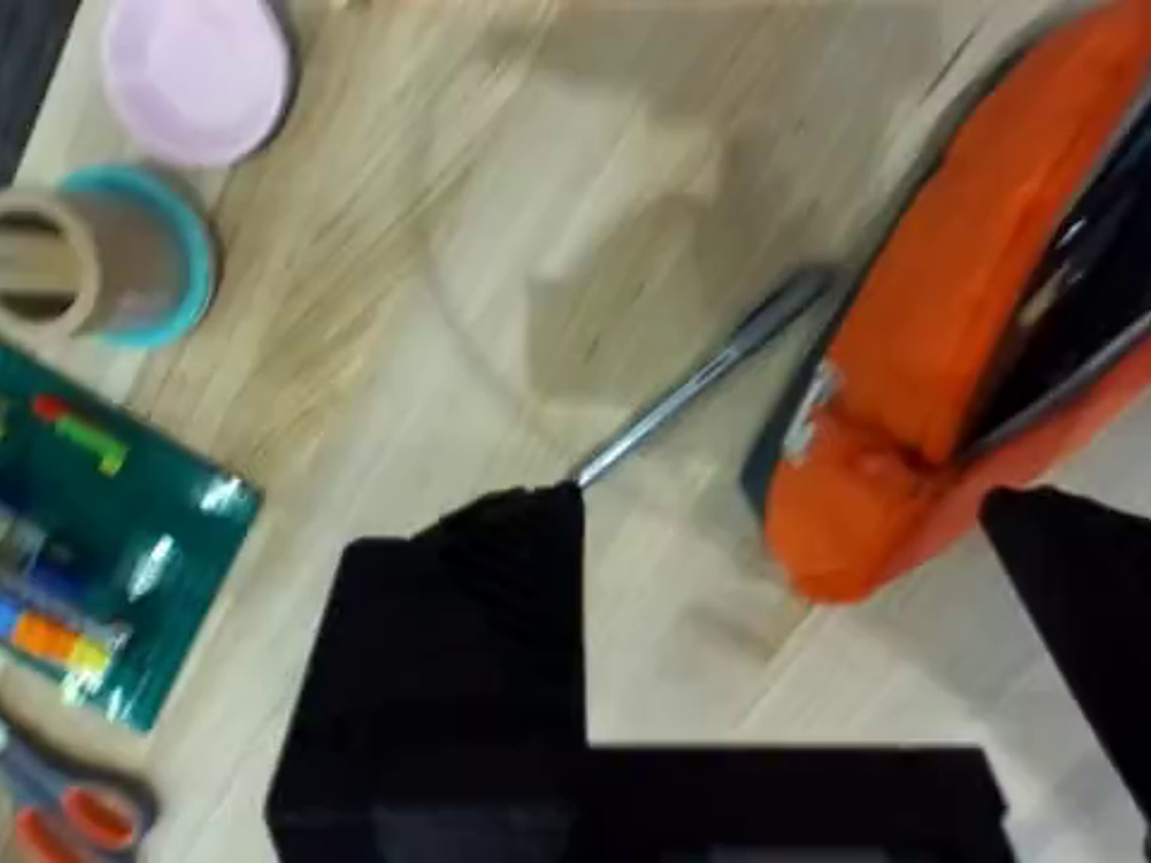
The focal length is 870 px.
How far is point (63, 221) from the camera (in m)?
0.32
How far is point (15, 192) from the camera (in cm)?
32.3
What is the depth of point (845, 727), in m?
0.41
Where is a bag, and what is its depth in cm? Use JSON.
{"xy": [977, 312], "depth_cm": 25.8}
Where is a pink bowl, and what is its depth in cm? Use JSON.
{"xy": [197, 58], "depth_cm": 35.8}
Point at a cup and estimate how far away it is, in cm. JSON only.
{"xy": [89, 252], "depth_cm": 32.4}
